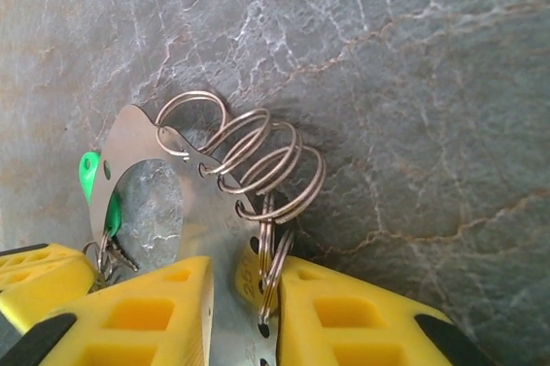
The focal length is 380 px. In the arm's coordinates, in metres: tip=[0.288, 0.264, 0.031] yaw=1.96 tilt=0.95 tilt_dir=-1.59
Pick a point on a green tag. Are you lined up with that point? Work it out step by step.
Green tag: at (88, 163)
Going straight down, the gripper lands at: (255, 269)
Error right in the image ≈ -0.143 m
Error up in the image ≈ 0.002 m
Image right, in the arm's axes = (cos(yaw), sin(yaw)) = (cos(1.96), sin(1.96)) = (-0.379, 0.925)
Image up, in the arm's axes = (-sin(yaw), cos(yaw)) = (-0.925, -0.379)
Move = error right · image right + error up · image up = -0.143 · (-0.379, 0.925) + 0.002 · (-0.925, -0.379) = (0.052, -0.133) m
New position = tip + move = (0.288, 0.264) + (0.052, -0.133) = (0.340, 0.131) m
Length of the move = √(0.052² + (-0.133)²) = 0.143 m
Lined up (within 0.02 m)? 0.143 ≥ 0.02, so no
